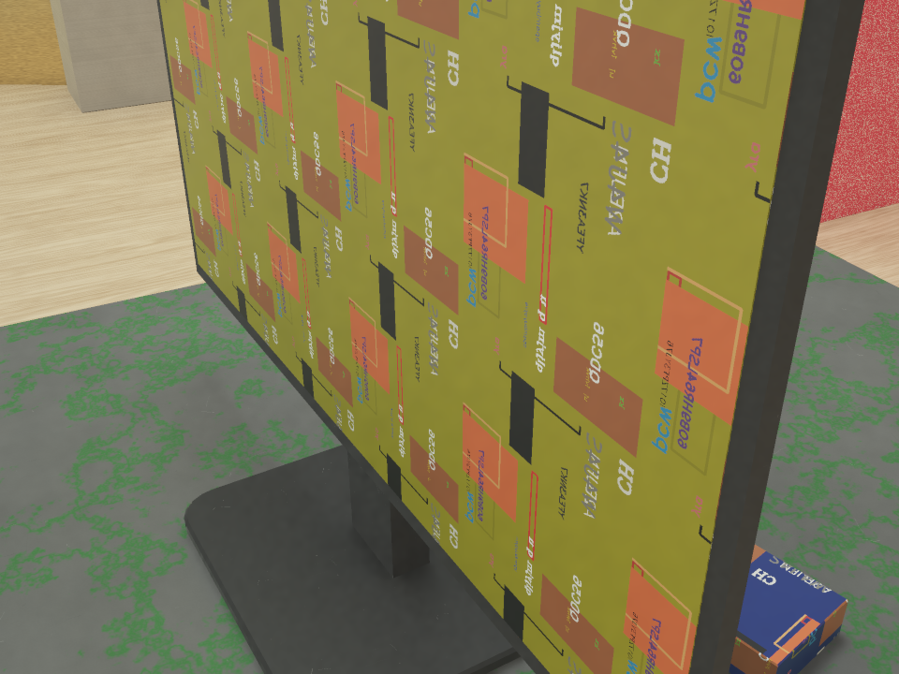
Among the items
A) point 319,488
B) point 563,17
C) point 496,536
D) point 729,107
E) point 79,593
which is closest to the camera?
point 729,107

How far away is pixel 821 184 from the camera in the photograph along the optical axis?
234mm

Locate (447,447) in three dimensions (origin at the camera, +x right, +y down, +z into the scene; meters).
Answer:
(-0.001, 0.050, 0.446)

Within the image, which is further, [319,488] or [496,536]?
[319,488]

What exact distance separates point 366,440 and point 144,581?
18.0 cm

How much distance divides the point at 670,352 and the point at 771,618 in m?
0.307

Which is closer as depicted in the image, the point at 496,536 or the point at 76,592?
the point at 496,536

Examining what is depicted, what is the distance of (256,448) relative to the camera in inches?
28.10

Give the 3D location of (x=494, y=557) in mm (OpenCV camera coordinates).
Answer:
(20, 97, 432)

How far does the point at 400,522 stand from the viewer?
1.867ft

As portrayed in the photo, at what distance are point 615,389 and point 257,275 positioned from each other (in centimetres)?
36.1

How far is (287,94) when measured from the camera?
50.1 centimetres

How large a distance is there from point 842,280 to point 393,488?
0.600 metres

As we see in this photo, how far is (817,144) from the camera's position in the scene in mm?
227

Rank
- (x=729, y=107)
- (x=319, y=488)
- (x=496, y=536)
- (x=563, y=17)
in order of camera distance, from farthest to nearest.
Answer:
(x=319, y=488) > (x=496, y=536) > (x=563, y=17) > (x=729, y=107)

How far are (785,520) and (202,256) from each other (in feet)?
1.481

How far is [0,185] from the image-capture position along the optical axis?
287.4cm

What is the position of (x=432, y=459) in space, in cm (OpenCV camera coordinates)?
(-0.8, 5.7, 46.4)

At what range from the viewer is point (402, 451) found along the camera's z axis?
1.620 feet

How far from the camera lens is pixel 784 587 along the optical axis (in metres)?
0.555

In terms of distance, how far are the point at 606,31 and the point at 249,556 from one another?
42.7cm

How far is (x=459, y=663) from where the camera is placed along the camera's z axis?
53.1 cm
